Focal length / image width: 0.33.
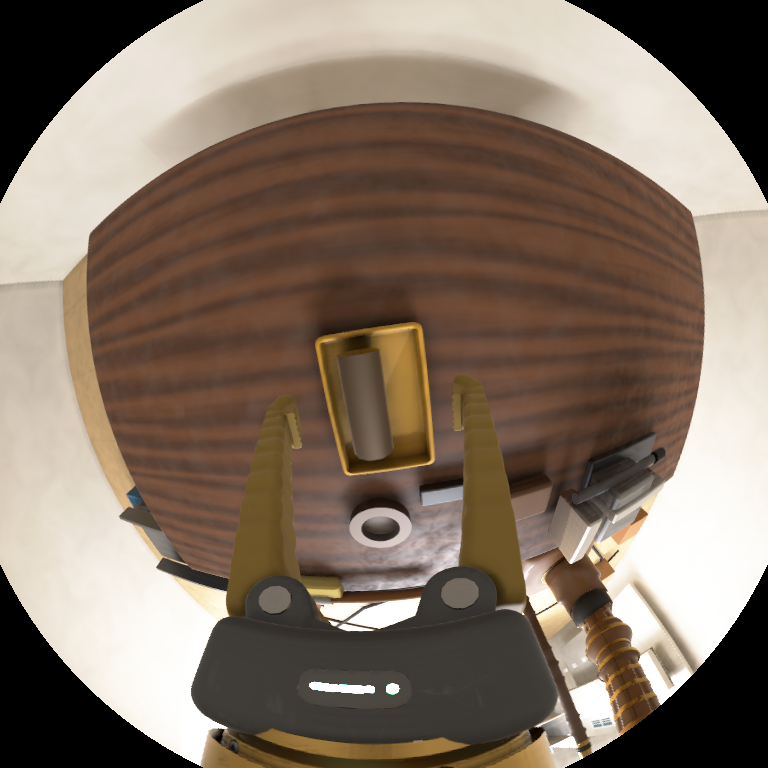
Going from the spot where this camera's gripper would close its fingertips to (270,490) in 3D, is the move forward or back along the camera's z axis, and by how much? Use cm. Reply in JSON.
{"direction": "back", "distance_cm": 13.4}

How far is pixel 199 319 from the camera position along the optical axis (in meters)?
0.282

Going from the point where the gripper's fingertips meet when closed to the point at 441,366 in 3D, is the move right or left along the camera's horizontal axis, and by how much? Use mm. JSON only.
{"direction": "right", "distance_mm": 80}

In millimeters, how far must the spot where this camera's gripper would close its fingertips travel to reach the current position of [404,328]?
94

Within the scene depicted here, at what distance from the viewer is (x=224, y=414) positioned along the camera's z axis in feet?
1.043

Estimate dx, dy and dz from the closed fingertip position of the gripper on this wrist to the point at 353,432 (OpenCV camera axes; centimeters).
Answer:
(-2.5, 3.5, 4.7)

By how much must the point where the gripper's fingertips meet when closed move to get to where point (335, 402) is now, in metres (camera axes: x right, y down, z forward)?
(-0.051, 0.003, 0.077)

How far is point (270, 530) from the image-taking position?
0.074 meters

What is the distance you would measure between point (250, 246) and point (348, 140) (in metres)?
0.195

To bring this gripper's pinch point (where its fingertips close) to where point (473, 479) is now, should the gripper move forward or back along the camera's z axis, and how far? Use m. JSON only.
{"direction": "back", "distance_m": 0.141}

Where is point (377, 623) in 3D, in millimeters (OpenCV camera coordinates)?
(-66, 2428, 1785)

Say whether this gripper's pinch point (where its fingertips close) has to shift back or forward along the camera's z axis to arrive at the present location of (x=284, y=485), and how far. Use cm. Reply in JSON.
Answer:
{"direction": "back", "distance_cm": 12.0}

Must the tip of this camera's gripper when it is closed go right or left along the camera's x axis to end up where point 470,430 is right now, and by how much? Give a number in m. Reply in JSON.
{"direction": "right", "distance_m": 0.056}

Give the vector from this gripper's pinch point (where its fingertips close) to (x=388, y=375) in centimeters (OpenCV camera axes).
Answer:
(1.4, -3.0, 7.2)

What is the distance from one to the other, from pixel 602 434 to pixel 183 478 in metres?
0.787

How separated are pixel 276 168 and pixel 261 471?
36.1cm

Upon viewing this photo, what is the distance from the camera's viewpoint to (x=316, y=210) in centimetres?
25.5

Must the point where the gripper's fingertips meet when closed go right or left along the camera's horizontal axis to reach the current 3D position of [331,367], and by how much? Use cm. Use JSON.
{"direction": "left", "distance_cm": 5.4}

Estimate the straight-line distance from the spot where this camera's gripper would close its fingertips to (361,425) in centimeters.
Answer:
4.8

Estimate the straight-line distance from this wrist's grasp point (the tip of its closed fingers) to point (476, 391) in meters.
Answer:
0.092
